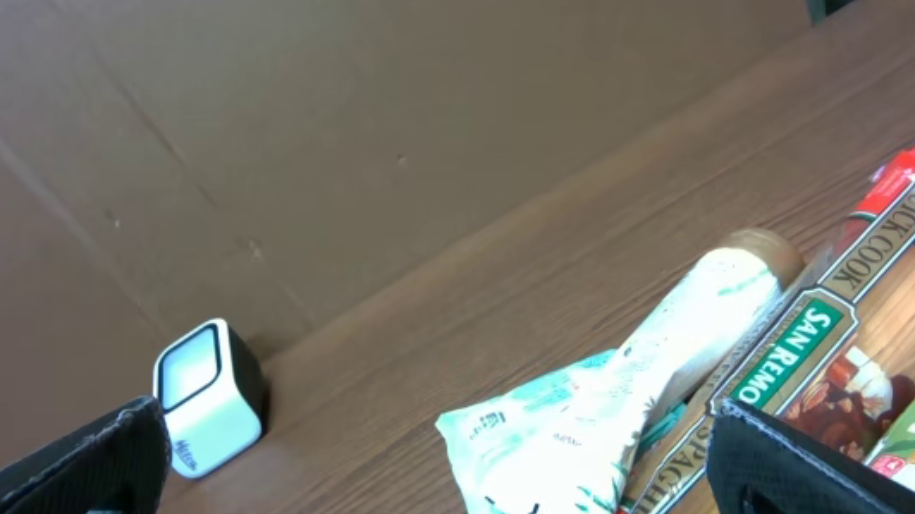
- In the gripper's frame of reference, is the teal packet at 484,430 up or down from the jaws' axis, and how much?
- Around 16.4 cm down, I think.
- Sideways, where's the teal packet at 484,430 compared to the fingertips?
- I'd say 2.6 cm to the right.
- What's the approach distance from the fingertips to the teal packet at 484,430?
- 16.5 cm forward.
